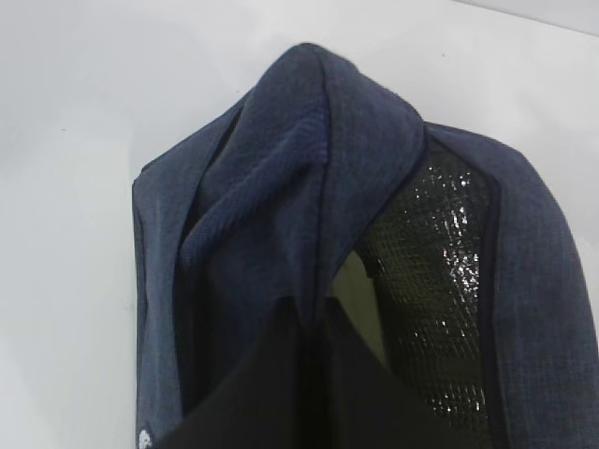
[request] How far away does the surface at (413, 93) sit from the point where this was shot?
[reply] Its depth is about 35.0 cm.
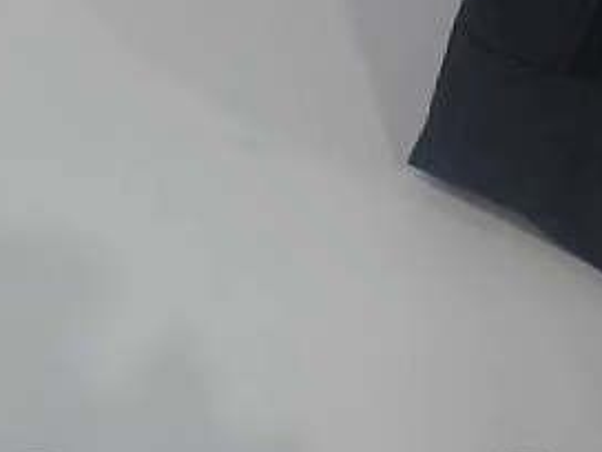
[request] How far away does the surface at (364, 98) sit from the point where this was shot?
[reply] Its depth is about 40.2 cm.
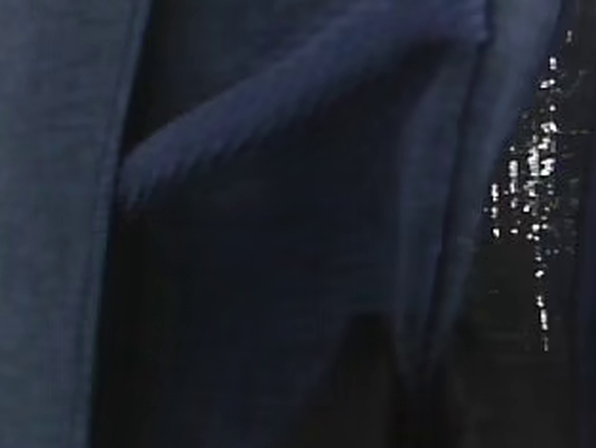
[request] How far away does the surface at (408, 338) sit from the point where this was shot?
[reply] Its depth is about 11.0 cm.
